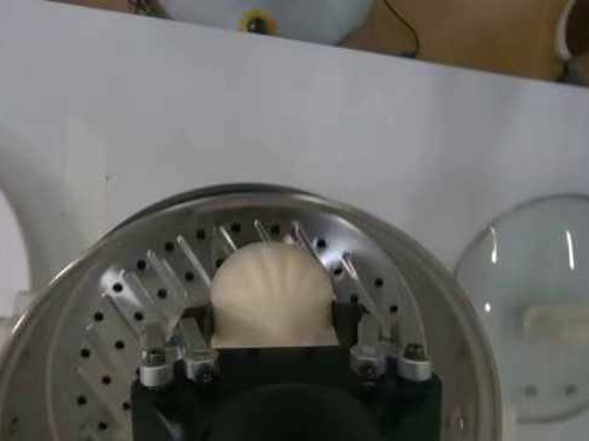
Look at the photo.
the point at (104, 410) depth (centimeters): 27.1
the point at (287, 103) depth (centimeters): 41.9
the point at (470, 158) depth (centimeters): 47.2
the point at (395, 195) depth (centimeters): 45.9
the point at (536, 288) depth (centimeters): 51.3
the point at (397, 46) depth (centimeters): 112.9
